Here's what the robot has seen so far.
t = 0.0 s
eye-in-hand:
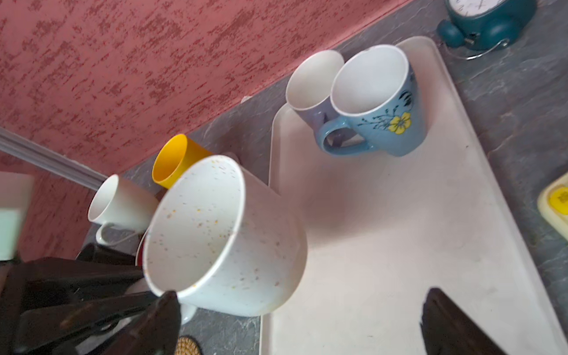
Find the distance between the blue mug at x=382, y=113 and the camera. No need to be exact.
That's 10 in.
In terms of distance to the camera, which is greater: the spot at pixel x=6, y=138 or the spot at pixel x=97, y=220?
Farther: the spot at pixel x=6, y=138
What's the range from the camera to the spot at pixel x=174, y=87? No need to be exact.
The depth is 25 in.
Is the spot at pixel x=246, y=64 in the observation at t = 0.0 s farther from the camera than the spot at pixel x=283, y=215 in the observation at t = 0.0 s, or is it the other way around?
It's the spot at pixel x=246, y=64 in the observation at t = 0.0 s.
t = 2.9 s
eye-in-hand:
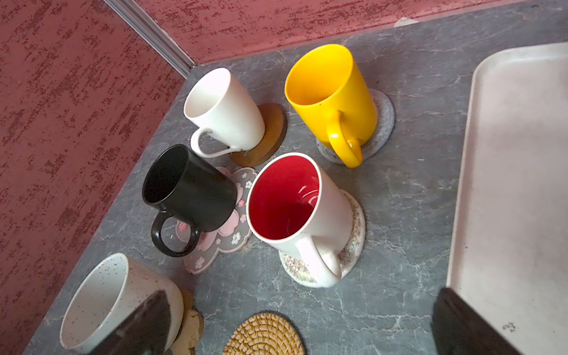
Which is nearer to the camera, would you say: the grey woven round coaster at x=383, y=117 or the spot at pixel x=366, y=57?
The nearer one is the grey woven round coaster at x=383, y=117.
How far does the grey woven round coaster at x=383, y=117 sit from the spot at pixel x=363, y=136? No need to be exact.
I'd say 2 in.
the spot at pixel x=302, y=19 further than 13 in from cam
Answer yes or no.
yes
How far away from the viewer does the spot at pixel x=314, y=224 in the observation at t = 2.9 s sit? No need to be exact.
Depth: 10 in.
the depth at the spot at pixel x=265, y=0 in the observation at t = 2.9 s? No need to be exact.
I'd say 20 in.
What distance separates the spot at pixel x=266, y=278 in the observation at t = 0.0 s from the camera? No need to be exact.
Estimated at 8 in.
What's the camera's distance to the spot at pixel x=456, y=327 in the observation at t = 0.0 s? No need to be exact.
Maybe 3 in.
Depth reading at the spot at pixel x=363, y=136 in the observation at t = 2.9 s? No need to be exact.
Roughly 13 in.
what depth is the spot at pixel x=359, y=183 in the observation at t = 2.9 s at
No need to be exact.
It's about 14 in away.
